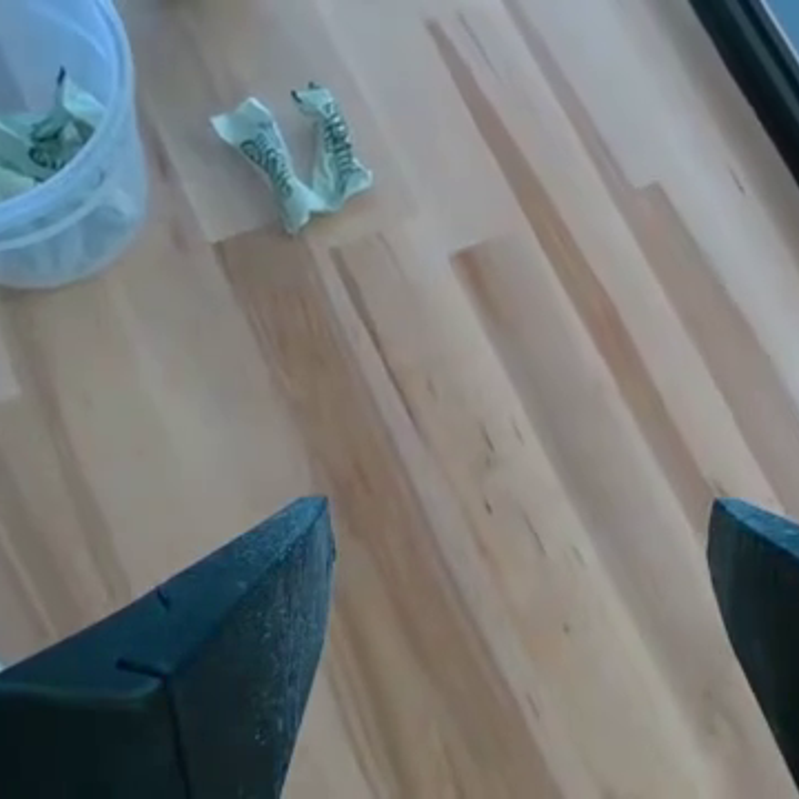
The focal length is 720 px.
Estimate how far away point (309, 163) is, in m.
0.318
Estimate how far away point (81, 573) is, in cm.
26.7
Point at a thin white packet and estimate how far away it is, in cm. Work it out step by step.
Position in the image: (245, 125)
Edges: (234, 109), (310, 215)
Size in pixels = sqrt((310 - 234)**2 + (215 - 109)**2) = 130 px
Physical size ~ 5.8 cm
Depth = focal length * physical size / size in pixels = 720 * 5.8 / 130 = 32.1 cm
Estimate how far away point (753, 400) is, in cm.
33.4
